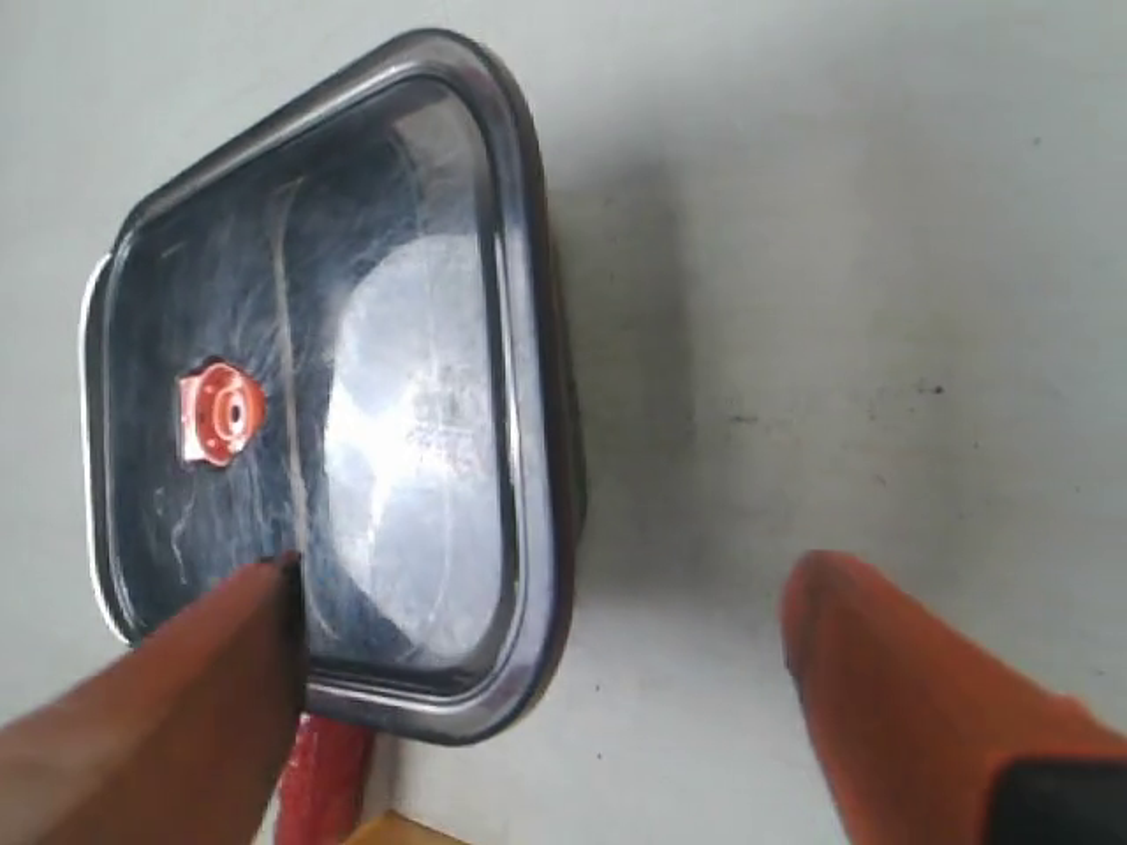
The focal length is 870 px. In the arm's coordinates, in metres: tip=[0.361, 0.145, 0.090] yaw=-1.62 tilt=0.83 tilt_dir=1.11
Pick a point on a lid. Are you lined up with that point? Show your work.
Lid: pixel (337, 377)
Spot straight below the gripper: (893, 514)
Offset right in the image: about -0.108 m
Offset up in the image: about 0.028 m
Image right, in the arm's axes = (cos(yaw), sin(yaw)) = (cos(-1.62), sin(-1.62)) = (-0.049, -0.999)
Image up, in the arm's axes = (-sin(yaw), cos(yaw)) = (0.999, -0.049)
Move = offset right * image right + offset up * image up = -0.108 * (-0.049, -0.999) + 0.028 * (0.999, -0.049) = (0.033, 0.107) m
Target = tip + move = (0.361, 0.145) + (0.033, 0.107) = (0.394, 0.252) m
Distance to move = sqrt(0.033^2 + 0.107^2) = 0.112 m
Lined up (within 0.02 m)? 0.112 >= 0.02, so no
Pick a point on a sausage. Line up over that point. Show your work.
Sausage: pixel (321, 789)
Spot straight below the gripper: (893, 514)
Offset right in the image: about -0.188 m
Offset up in the image: about -0.124 m
Image right, in the arm's axes = (cos(yaw), sin(yaw)) = (cos(-1.62), sin(-1.62)) = (-0.049, -0.999)
Image up, in the arm's axes = (-sin(yaw), cos(yaw)) = (0.999, -0.049)
Move = offset right * image right + offset up * image up = -0.188 * (-0.049, -0.999) + (-0.124) * (0.999, -0.049) = (-0.115, 0.194) m
Target = tip + move = (0.361, 0.145) + (-0.115, 0.194) = (0.246, 0.339) m
Distance to move = sqrt((-0.115)^2 + 0.194^2) = 0.226 m
Lined up already (within 0.02 m)? 0.226 >= 0.02, so no
